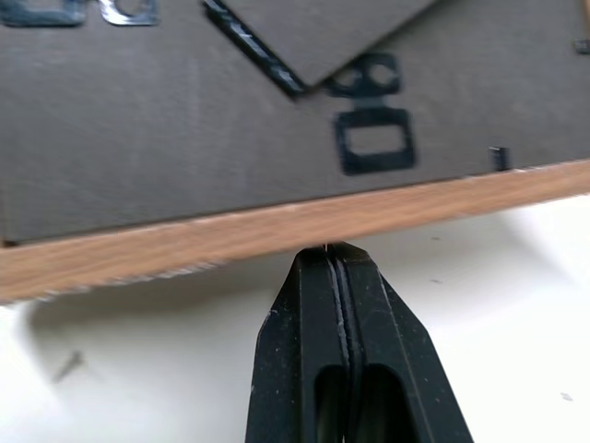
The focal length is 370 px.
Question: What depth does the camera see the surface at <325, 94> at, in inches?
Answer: The surface at <325, 94> sits 3.3 in from the camera.

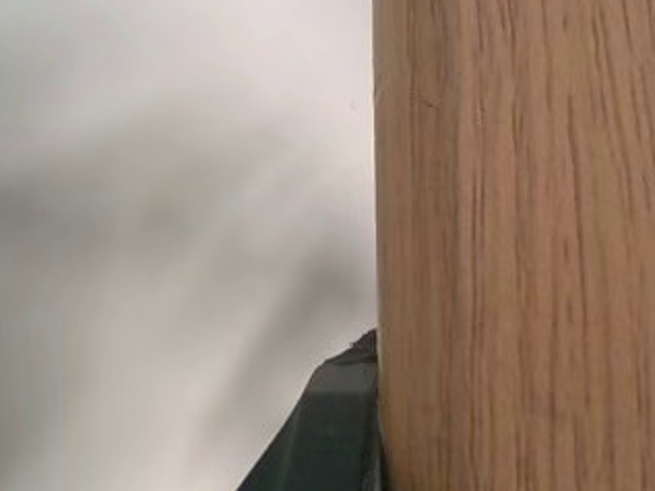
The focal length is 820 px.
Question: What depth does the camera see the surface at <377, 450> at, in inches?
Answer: The surface at <377, 450> sits 2.8 in from the camera.

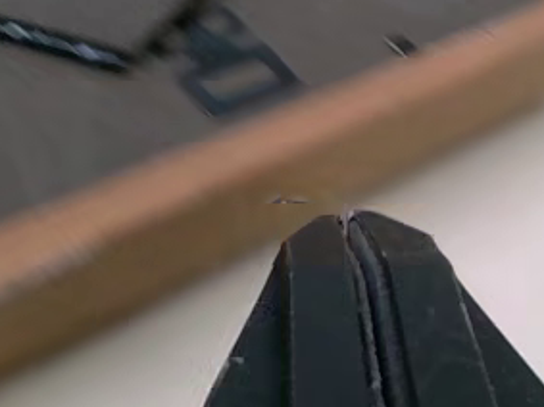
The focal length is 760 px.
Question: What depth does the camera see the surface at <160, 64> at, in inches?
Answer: The surface at <160, 64> sits 5.5 in from the camera.

